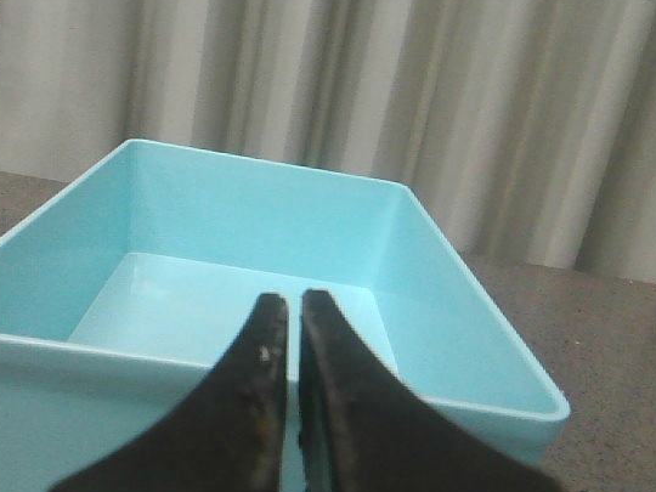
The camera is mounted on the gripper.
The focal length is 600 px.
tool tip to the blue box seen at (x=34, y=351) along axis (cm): 7.5
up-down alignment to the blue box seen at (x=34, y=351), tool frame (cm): down by 4.9
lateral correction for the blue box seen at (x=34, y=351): left
